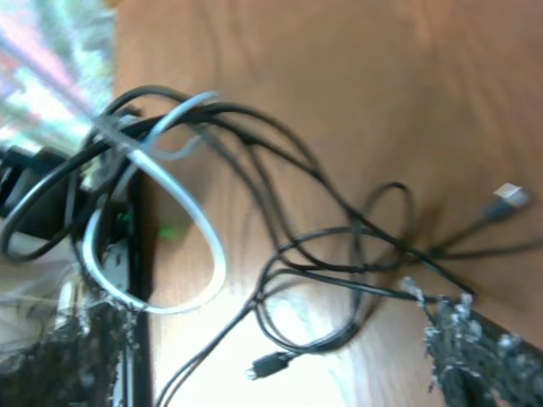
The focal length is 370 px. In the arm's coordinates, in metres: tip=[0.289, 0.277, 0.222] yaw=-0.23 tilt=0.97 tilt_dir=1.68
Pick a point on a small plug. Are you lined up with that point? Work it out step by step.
Small plug: pixel (272, 363)
Where the gripper would land if it went straight down: (400, 369)
Error right in the image: about -0.108 m
Error up in the image: about 0.006 m
Image right, in the arm's axes = (cos(yaw), sin(yaw)) = (cos(-0.23), sin(-0.23)) = (0.974, -0.228)
Image up, in the arm's axes = (-sin(yaw), cos(yaw)) = (0.228, 0.974)
Move = error right * image right + error up * image up = -0.108 * (0.974, -0.228) + 0.006 * (0.228, 0.974) = (-0.104, 0.030) m
Goal = tip + move = (0.289, 0.277) + (-0.104, 0.030) = (0.185, 0.307) m
Distance to move = sqrt((-0.104)^2 + 0.030^2) = 0.108 m
Lined up (within 0.02 m)? 0.108 >= 0.02, so no
